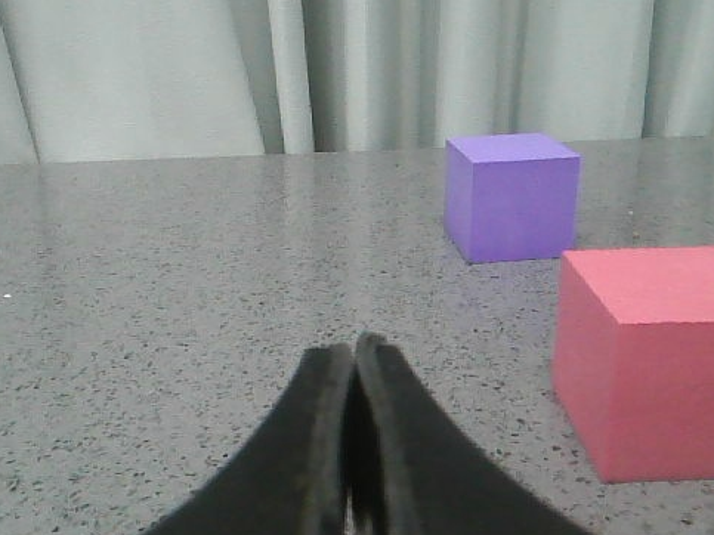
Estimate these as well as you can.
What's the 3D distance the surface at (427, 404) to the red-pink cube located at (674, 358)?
roughly 15.6cm

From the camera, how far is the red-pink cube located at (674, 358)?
roughly 22.7cm

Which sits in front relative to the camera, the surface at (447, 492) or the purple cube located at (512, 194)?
the surface at (447, 492)

